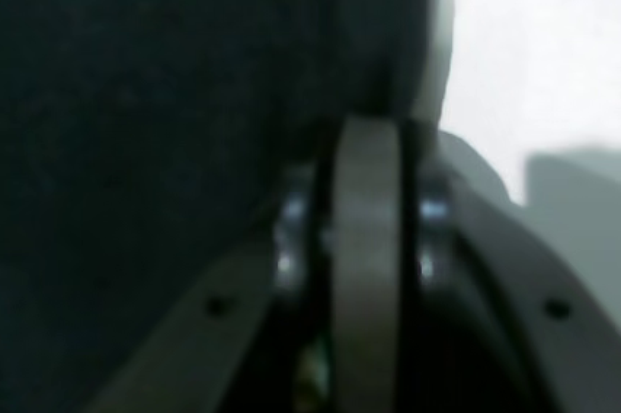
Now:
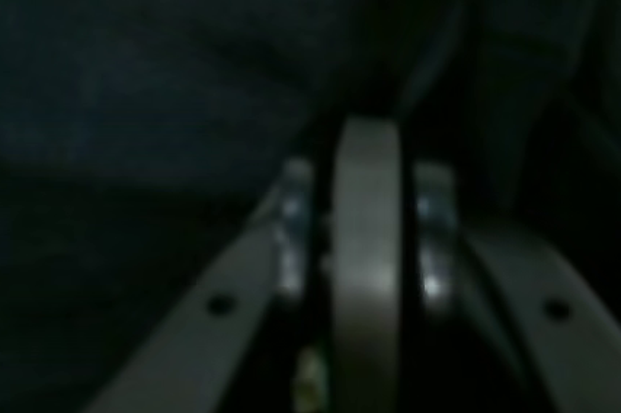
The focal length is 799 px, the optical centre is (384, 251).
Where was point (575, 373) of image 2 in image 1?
on the gripper
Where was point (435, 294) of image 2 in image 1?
moved
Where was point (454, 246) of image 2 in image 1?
on the gripper
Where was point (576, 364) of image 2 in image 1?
on the gripper
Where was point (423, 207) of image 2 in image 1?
on the gripper
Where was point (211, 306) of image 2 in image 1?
on the gripper
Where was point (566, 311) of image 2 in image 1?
on the gripper
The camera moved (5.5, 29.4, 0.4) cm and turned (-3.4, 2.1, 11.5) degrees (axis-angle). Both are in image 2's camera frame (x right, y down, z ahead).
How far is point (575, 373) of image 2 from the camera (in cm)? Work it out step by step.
Same point in image 1: it moves with the camera, so can't triangulate
Estimated depth ≈ 7.6 cm
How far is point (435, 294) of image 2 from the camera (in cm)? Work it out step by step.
Same point in image 1: it moved, so can't triangulate
Estimated depth ≈ 9.7 cm
